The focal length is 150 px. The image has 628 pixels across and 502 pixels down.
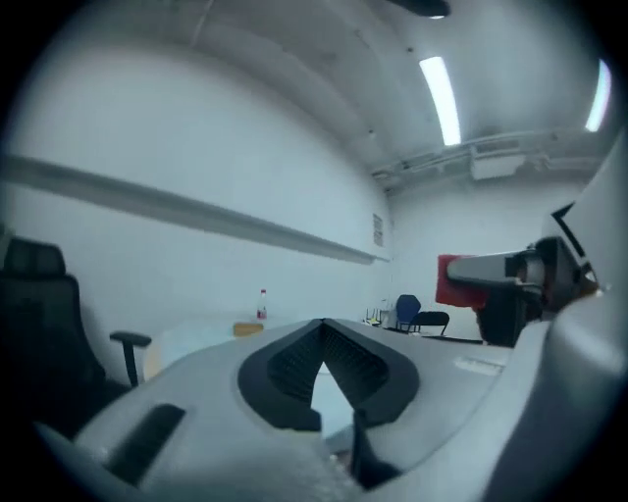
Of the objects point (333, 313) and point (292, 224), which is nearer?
point (292, 224)

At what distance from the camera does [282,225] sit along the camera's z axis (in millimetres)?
1198

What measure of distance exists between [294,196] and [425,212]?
227.8 cm

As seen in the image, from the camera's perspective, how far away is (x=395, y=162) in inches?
79.64

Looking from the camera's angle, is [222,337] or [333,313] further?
[333,313]

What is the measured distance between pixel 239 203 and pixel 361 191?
1.73 metres

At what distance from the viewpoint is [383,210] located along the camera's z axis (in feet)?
8.24

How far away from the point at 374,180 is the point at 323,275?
197.5 cm

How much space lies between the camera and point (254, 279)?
115.2 cm

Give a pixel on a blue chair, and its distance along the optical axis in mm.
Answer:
(406, 310), 2077 mm

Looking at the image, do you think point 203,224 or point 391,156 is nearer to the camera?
point 203,224

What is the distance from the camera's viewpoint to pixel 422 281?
209.2 cm

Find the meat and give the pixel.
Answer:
(444, 292)

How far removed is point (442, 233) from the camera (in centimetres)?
197.3

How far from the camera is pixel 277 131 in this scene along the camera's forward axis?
119.7cm

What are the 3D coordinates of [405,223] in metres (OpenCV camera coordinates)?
(1.595, -0.468, 2.438)

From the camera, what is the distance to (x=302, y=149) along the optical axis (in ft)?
4.59

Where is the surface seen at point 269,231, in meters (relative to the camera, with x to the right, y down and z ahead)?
(-0.430, -0.151, 1.277)

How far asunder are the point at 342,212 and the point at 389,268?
1.77 metres

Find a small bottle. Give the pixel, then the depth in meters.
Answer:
(262, 305), 0.937 meters
